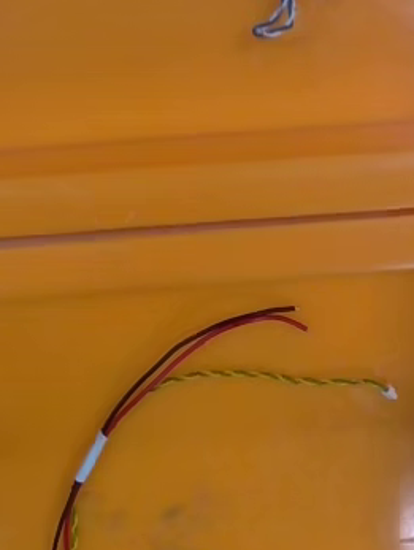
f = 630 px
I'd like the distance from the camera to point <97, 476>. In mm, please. Roughly 250 mm
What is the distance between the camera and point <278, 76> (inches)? Roughly 8.7 in
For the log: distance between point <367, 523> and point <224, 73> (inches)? Roughly 7.6 in
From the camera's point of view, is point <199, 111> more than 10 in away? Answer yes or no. No
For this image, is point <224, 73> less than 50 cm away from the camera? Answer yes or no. Yes
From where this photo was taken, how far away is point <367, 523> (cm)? Roughly 26.6 cm
